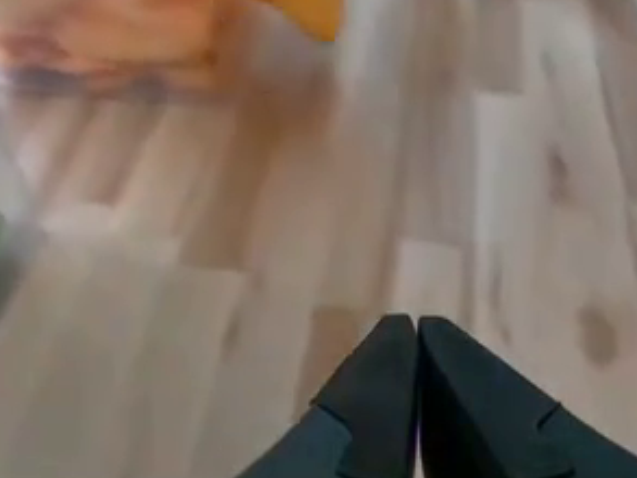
<question>Depth to pixel <609, 355>, please. Tell me briefly.</question>
<answer>35.5 centimetres, roughly.</answer>
<question>Estimate the camera's range to pixel <605, 24>. Answer in a sentence.</question>
<answer>The camera is 54.8 centimetres from pixel <605, 24>.</answer>
<question>Please tell me the depth of pixel <159, 346> as seen from the camera. Tell me briefly.</question>
<answer>About 38.0 centimetres.</answer>
<question>which one closer to camera, pixel <188, 129> or pixel <92, 387>? Answer in a sentence.</question>
<answer>Pixel <92, 387> is the nearer one.</answer>
<question>what depth is pixel <603, 194> at
Tell me briefly.</question>
<answer>Depth: 42.8 centimetres.</answer>
<question>How far apart, point to point, are pixel <159, 346> and pixel <92, 387>? Answer in a sentence.</question>
<answer>It's about 3.9 centimetres.</answer>
